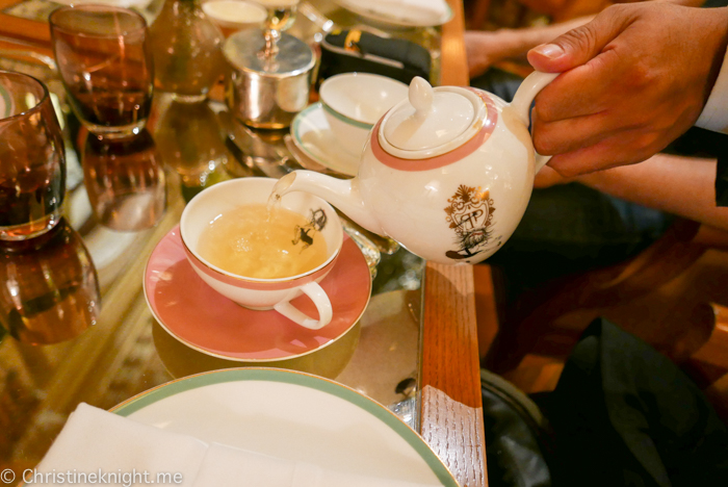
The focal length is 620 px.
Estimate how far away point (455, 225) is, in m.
0.400
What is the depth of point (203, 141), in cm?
61.1
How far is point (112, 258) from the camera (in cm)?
46.6
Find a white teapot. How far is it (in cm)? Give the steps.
Pixel: (440, 172)
Opposite edges: (280, 195), (531, 143)
Span in pixels = sqrt((531 - 280)^2 + (195 - 143)^2) = 256 px
Real span: about 16.6 cm
Depth = focal length * real span / span in pixels = 620 * 16.6 / 256 = 40.2 cm
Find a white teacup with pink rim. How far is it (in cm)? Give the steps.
Pixel: (296, 238)
Opposite edges: (184, 209), (326, 276)
Span in pixels = sqrt((326 - 184)^2 + (276 - 209)^2) = 157 px
Real span: about 11.5 cm
Depth = focal length * real span / span in pixels = 620 * 11.5 / 157 = 45.4 cm
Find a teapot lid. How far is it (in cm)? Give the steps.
Pixel: (431, 121)
Opposite edges: (379, 139), (484, 103)
Span in pixels = sqrt((484 - 379)^2 + (139 - 103)^2) = 111 px
Real span: about 7.1 cm
Depth = focal length * real span / span in pixels = 620 * 7.1 / 111 = 39.7 cm
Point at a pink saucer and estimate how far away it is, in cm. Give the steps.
Pixel: (244, 324)
Opposite edges: (147, 301), (363, 311)
Span in pixels = sqrt((363 - 147)^2 + (311 - 301)^2) = 216 px
Real span: about 14.8 cm
Depth = focal length * real span / span in pixels = 620 * 14.8 / 216 = 42.5 cm
